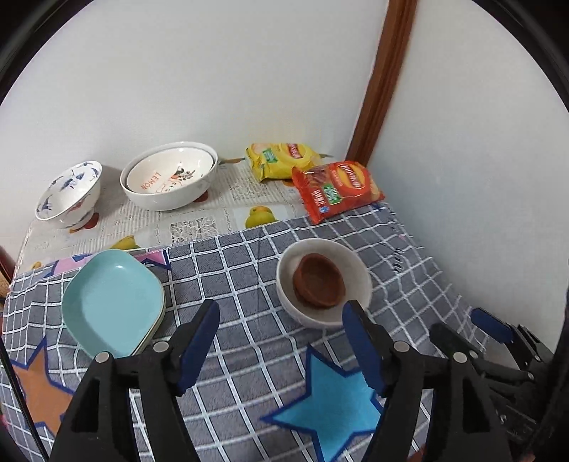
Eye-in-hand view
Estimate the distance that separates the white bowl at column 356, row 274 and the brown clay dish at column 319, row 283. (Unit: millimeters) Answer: About 55 millimeters apart.
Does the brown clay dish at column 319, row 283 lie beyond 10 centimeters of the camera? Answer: Yep
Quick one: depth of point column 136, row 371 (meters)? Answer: Point column 136, row 371 sits about 0.060 meters away.
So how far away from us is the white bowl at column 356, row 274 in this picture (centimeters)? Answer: The camera is 28.3 centimeters from the white bowl at column 356, row 274.
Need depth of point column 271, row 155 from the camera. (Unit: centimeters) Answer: Point column 271, row 155 sits about 43.6 centimeters away.
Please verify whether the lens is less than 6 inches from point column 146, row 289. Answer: Nope
